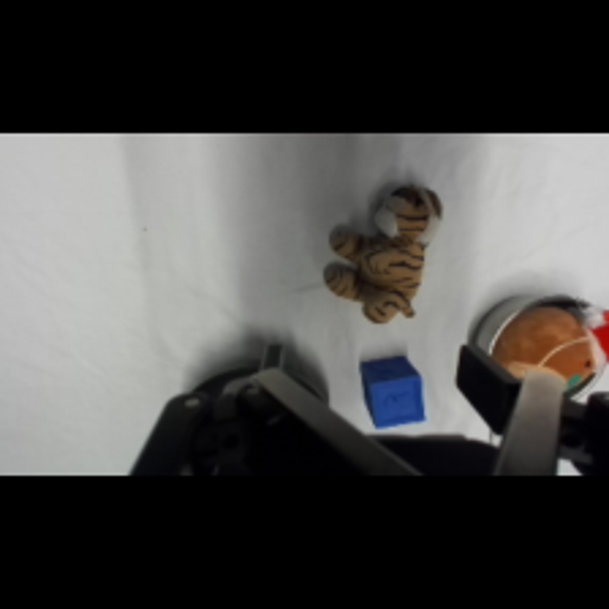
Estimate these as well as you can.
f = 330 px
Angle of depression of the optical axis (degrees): 75
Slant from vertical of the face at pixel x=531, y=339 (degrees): 45
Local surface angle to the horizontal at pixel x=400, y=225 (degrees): 17
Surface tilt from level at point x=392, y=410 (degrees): 2
